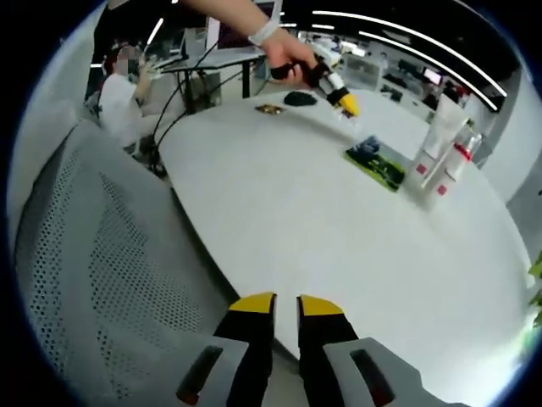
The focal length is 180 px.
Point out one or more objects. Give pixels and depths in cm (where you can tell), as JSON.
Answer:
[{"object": "round white table", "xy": [322, 254], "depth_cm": 18.4}, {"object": "sachet", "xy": [383, 168], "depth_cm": 28.6}, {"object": "person", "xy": [118, 93]}, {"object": "small brown packet", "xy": [270, 108], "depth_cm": 40.0}]

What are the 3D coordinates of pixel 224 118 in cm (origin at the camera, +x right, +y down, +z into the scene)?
(-13.3, -21.6, 35.8)

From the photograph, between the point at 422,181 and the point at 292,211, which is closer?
the point at 292,211

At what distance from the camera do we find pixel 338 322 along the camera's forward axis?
75 millimetres

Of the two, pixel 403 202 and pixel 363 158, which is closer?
pixel 403 202

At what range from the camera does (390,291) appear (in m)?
0.16

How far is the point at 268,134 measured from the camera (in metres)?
0.32

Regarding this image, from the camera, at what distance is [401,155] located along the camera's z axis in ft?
1.09

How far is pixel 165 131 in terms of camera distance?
324 millimetres

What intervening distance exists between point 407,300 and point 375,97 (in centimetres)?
95.2

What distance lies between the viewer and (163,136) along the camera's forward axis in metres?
0.31

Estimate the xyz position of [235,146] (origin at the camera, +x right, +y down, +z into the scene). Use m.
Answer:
(-0.081, -0.114, 0.289)

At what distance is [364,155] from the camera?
301 millimetres

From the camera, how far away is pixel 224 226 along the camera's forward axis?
7.66 inches

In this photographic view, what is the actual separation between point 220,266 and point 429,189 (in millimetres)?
328

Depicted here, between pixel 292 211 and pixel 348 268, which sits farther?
pixel 292 211

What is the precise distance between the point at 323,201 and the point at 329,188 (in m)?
0.03

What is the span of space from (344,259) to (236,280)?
11.4 centimetres
